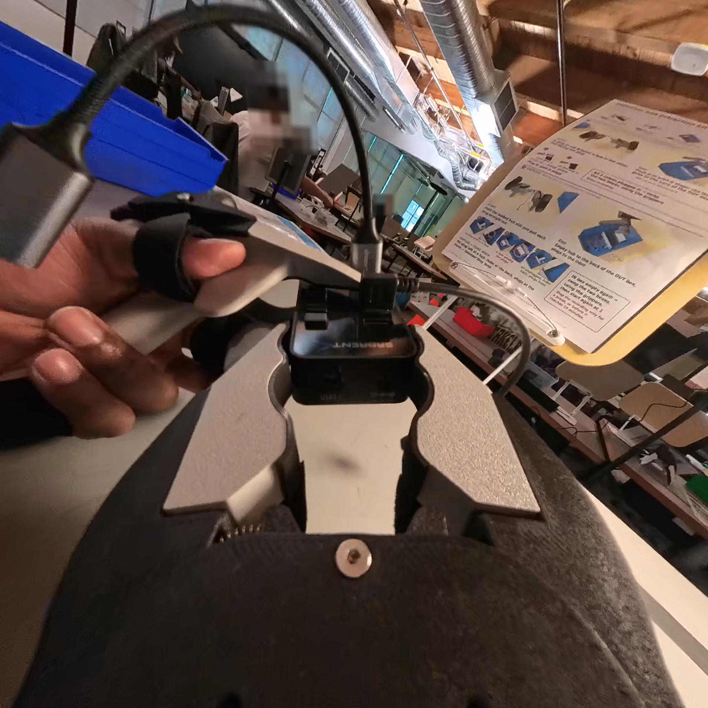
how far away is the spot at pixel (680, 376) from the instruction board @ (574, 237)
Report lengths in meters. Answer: 5.443 meters
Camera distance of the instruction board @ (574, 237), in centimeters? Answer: 43.6 centimeters
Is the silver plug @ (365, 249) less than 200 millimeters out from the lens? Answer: yes
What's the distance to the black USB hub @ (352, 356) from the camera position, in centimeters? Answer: 11.0 centimeters
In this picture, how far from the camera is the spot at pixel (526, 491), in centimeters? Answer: 6.6 centimeters
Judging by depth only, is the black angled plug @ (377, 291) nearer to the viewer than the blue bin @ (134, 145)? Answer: yes
